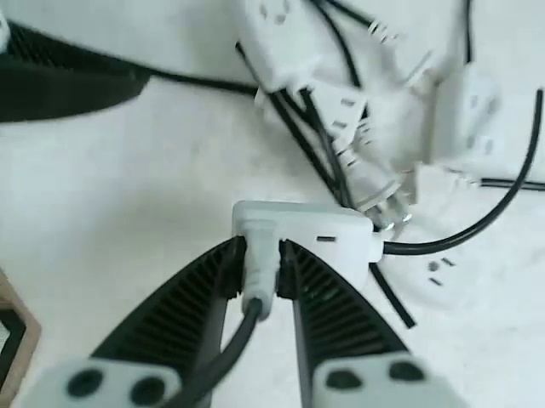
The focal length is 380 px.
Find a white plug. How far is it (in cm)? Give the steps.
Position in the image: (468, 95)
Edge pixels: (461, 168), (474, 64)
Apparent span = sqrt((474 - 461)**2 + (168 - 64)**2) = 105 px
Physical span ~ 5.3 cm
Depth = focal length * physical span / apparent span = 380 * 5.3 / 105 = 19.2 cm
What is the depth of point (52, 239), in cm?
19.4
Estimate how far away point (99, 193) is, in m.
0.195
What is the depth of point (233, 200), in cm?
20.1
